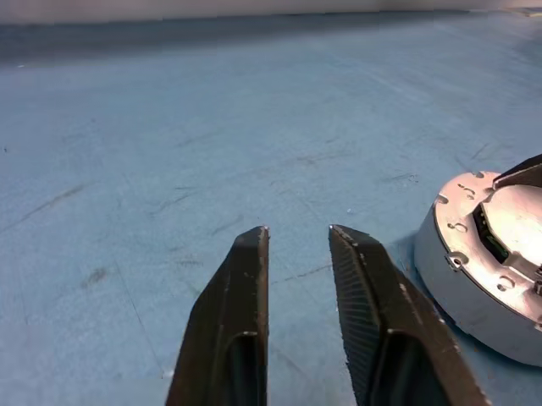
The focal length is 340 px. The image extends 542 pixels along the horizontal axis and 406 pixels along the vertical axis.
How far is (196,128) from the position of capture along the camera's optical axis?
0.934ft

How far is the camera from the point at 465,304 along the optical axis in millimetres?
150

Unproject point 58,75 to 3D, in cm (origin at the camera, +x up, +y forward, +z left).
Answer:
(13.3, 34.0, 21.9)

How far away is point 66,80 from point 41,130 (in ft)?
0.311

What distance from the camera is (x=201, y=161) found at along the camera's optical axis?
25.3 cm

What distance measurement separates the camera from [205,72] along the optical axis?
1.225 ft

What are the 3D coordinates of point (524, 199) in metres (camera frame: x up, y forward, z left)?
(0.002, 0.154, -0.119)

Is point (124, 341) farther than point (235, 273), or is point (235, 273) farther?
point (124, 341)

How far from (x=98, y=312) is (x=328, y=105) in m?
0.275

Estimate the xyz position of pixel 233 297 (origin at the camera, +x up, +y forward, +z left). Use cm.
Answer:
(-1.9, 6.8, 0.8)

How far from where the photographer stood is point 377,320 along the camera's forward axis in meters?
0.062

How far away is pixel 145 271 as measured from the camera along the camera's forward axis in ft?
0.592

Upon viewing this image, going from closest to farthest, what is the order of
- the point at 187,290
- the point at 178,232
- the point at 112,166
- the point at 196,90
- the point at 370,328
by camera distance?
the point at 370,328, the point at 187,290, the point at 178,232, the point at 112,166, the point at 196,90

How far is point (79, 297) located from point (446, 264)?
18.0 cm

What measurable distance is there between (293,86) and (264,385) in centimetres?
34.0

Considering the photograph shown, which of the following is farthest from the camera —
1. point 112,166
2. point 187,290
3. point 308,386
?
point 112,166

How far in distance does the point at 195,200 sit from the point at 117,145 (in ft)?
0.300

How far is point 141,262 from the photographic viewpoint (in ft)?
0.604

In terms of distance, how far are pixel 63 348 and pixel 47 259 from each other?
56mm

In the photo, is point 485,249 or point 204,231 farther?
point 204,231

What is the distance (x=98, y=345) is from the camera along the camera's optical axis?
15.1 cm

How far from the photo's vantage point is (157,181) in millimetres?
233
